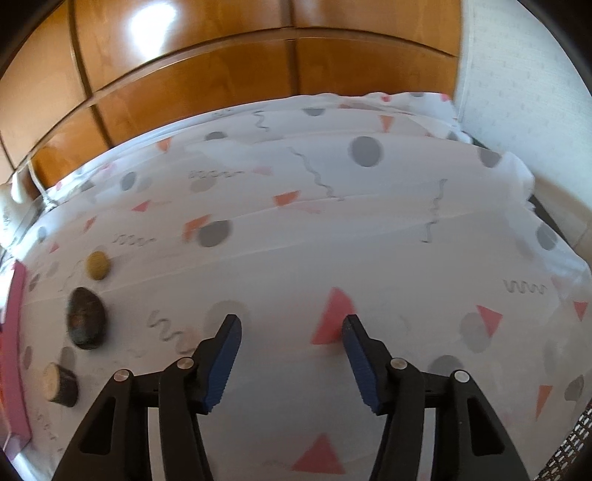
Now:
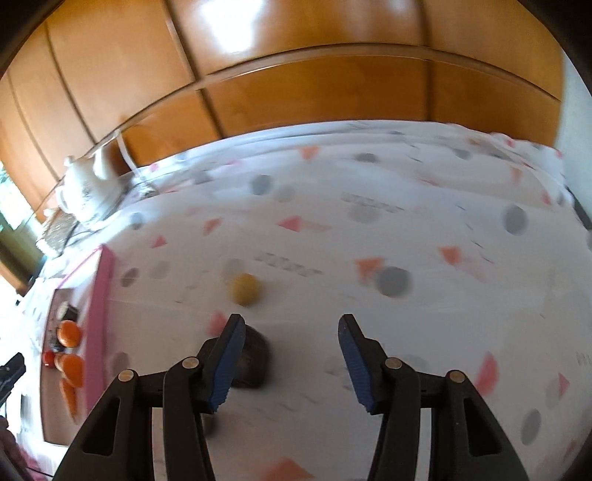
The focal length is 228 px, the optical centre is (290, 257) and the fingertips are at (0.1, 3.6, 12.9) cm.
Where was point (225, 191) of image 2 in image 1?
[102, 192]
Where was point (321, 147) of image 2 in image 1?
[176, 136]
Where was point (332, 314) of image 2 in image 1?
[156, 272]
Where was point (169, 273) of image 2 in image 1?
[57, 270]
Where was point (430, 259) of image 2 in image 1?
[258, 207]
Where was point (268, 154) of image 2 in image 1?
[135, 152]
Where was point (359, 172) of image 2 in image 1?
[205, 150]
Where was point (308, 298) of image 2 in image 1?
[141, 263]
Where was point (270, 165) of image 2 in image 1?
[137, 162]
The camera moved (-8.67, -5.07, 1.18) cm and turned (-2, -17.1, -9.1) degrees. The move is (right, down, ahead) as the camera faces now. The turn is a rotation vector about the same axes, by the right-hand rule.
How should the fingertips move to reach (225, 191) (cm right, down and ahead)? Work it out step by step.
In image 1: (102, 192)
Lens distortion: too large to triangulate
Depth by eye ≈ 29.3 cm
Right of the camera ≈ -8.9 cm
Down from the camera ≈ -9.1 cm
From the fingertips = (right, down, depth) − fingertips = (-8.9, -9.1, 29.3) − (0.1, 3.6, 12.9) = (-9.0, -12.7, 16.4) cm
Between the fingers? no
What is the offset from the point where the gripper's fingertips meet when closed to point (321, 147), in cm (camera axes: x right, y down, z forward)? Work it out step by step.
In image 1: (176, 136)
Lens distortion: too large to triangulate
Depth by eye ≈ 25.6 cm
Right of the camera ≈ 3.8 cm
Down from the camera ≈ -13.7 cm
From the fingertips = (right, down, depth) − fingertips = (3.8, -13.7, 25.6) − (0.1, 3.6, 12.9) = (3.7, -17.3, 12.7) cm
Between the fingers? no
